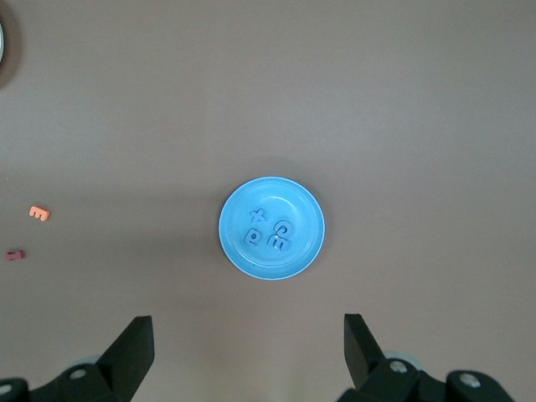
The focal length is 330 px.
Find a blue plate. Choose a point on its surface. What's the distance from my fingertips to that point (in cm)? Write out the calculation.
Where the fingertips would meet: at (248, 320), depth ~ 16.4 cm
Blue plate: at (272, 228), depth ~ 62.5 cm
Forward = object depth - fingertip depth = 62.5 - 16.4 = 46.1 cm
Right of the fingertips ~ 1.6 cm
Down from the fingertips ~ -1.0 cm
Distance = sqrt(forward**2 + right**2 + down**2) = sqrt(46.1**2 + 1.6**2 + (-1.0)**2) = 46.1 cm
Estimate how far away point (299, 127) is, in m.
0.604
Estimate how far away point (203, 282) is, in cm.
64.7
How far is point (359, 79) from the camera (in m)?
0.588
